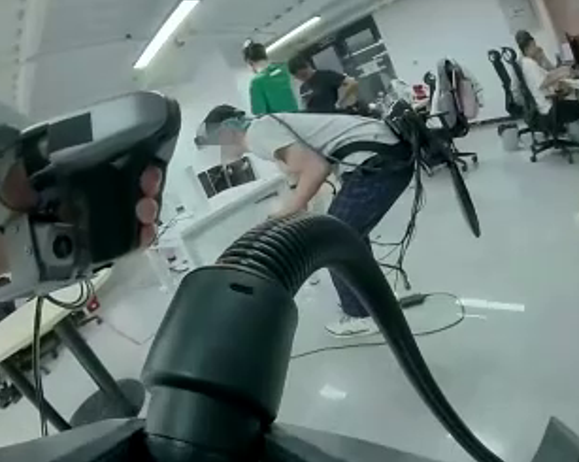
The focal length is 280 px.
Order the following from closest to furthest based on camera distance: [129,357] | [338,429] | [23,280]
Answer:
[23,280]
[338,429]
[129,357]

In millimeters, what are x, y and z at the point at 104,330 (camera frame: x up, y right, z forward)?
(-957, -1770, 2261)

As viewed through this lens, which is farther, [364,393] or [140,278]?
[140,278]

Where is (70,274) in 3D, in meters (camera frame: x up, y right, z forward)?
(-0.026, -0.149, 0.157)

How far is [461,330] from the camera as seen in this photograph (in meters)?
1.211

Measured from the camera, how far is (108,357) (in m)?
1.773

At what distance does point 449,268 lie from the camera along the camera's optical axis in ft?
5.527

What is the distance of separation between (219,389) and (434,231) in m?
2.390

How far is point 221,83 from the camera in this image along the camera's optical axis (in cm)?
495.7

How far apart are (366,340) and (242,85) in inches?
195.16

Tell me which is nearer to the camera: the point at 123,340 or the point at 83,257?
the point at 83,257

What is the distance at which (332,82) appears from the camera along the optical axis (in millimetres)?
2896

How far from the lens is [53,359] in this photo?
79.32 inches

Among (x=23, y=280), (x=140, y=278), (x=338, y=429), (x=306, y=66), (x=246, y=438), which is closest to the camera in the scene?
(x=246, y=438)

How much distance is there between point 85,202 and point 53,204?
0.90 inches

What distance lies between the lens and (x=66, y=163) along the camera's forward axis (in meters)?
0.140

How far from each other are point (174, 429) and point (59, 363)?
119.35 inches

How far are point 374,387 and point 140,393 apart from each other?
1.257 metres

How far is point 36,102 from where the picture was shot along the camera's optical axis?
2675mm

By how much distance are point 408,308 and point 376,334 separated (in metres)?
0.244

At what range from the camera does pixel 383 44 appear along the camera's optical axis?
534.7 centimetres

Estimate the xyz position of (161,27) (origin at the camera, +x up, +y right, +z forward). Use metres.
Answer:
(2.150, -1.143, 2.487)

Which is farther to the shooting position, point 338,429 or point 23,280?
point 338,429
